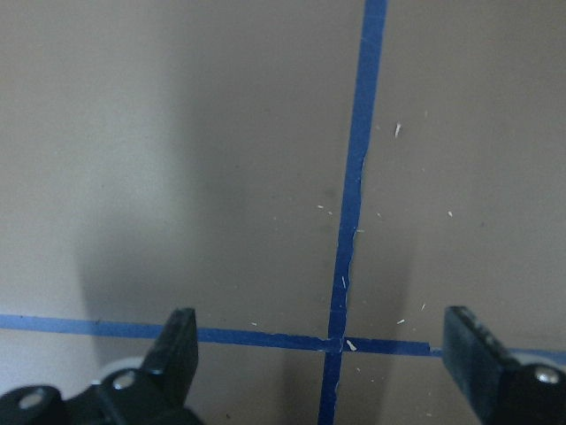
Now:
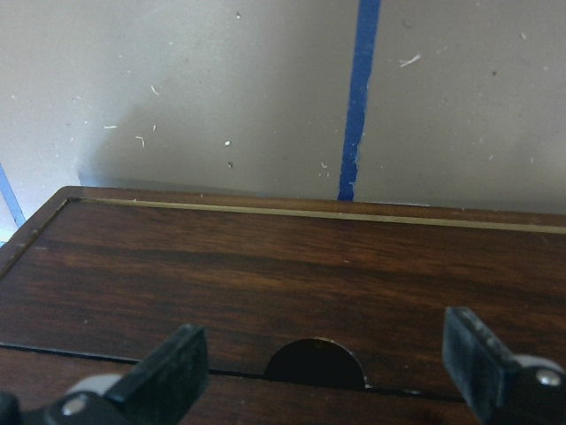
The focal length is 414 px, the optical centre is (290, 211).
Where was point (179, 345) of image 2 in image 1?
on the gripper
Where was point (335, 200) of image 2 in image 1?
out of view
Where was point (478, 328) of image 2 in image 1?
on the gripper
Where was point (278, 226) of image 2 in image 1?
out of view
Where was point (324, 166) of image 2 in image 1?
out of view
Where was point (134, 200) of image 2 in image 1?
out of view
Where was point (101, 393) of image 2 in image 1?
on the gripper
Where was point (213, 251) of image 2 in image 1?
out of view
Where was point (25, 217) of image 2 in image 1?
out of view
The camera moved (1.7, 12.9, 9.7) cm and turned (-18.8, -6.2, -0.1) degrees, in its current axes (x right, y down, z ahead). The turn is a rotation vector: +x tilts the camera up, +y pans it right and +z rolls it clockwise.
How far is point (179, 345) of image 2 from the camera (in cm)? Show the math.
In image 1: it moves with the camera, so can't triangulate
Estimated depth ≈ 12.7 cm
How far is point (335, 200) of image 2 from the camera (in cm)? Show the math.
In image 1: out of view, so can't triangulate
Estimated depth ≈ 24.9 cm
